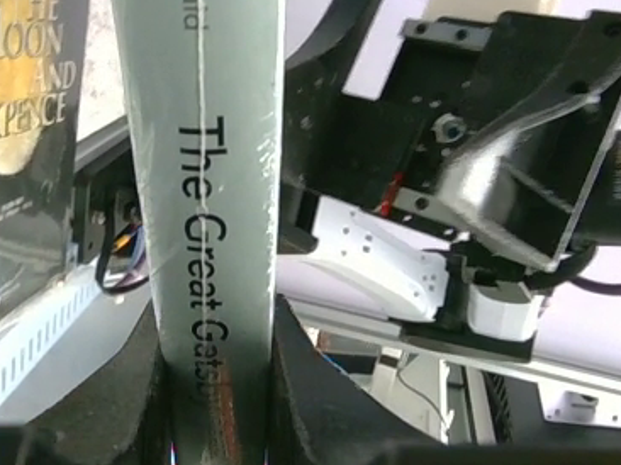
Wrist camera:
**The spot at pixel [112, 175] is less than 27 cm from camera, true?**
no

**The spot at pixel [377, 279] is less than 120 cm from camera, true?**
yes

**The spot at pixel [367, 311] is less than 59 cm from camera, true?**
no

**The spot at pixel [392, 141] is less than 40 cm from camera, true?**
yes

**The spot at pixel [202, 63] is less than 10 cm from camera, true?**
yes

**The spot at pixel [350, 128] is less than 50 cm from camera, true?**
yes

